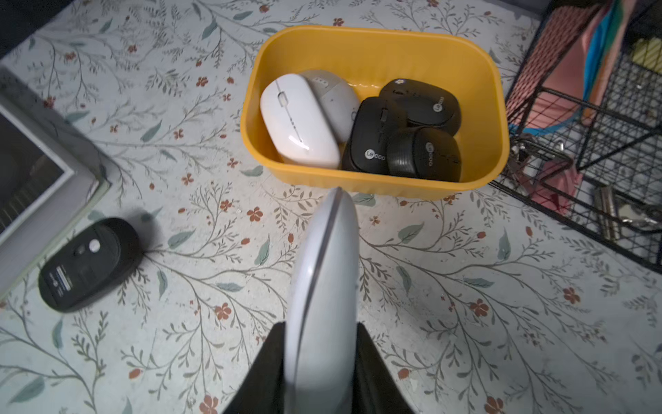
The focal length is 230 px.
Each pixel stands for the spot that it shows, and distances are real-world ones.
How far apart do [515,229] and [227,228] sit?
12.36 inches

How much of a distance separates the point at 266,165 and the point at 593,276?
340 mm

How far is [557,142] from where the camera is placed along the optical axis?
27.3cm

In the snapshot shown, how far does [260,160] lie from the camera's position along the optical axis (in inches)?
8.18

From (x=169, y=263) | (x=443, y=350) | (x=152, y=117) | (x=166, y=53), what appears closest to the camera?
(x=443, y=350)

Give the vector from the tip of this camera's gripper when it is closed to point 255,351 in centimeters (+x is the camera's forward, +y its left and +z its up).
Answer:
(12.4, 6.3, -8.0)

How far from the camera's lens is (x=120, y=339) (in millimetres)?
226

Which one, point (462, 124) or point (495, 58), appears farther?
point (495, 58)

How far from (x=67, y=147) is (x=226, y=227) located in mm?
237

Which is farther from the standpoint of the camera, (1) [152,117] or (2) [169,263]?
(1) [152,117]

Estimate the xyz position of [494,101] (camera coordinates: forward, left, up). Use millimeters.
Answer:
(226, -169, 92)

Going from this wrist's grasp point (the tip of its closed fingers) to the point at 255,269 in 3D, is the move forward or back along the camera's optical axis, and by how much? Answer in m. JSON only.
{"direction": "forward", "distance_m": 0.147}

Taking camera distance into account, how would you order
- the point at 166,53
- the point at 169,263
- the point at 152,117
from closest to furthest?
the point at 169,263, the point at 152,117, the point at 166,53

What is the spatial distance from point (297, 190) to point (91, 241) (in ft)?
0.673

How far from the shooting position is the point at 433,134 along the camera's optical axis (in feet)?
0.731

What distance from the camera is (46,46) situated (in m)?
0.347

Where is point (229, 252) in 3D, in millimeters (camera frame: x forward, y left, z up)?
(249, 98, -50)

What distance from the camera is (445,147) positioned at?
227 mm

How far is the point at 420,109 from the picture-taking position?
0.852 ft

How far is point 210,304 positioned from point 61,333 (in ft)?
0.484

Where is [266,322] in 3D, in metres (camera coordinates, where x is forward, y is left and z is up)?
(0.227, 0.053, -0.109)

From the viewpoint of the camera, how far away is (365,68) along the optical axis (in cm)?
28.5

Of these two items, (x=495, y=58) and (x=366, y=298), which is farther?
(x=495, y=58)

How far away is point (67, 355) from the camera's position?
0.731 feet

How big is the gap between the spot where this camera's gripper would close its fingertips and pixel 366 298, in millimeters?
149

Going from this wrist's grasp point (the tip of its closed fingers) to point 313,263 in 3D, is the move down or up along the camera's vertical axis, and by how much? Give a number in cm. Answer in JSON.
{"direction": "up", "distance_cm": 3.5}

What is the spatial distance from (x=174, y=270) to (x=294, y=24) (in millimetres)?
354
